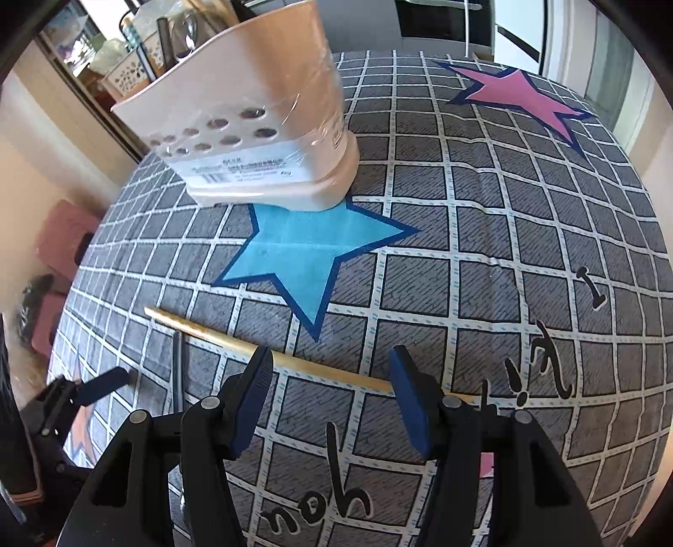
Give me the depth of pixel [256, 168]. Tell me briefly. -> Somewhere near 15.0cm.
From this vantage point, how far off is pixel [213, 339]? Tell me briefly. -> Close to 15.7cm.
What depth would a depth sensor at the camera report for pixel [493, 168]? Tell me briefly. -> 15.3cm.
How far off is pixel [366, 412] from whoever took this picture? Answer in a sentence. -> The camera is 11.8cm from pixel [366, 412].
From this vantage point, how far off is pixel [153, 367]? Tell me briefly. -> Around 16.2cm.
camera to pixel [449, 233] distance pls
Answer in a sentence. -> Its depth is about 14.3cm.
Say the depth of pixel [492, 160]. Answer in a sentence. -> The depth is 15.6cm.
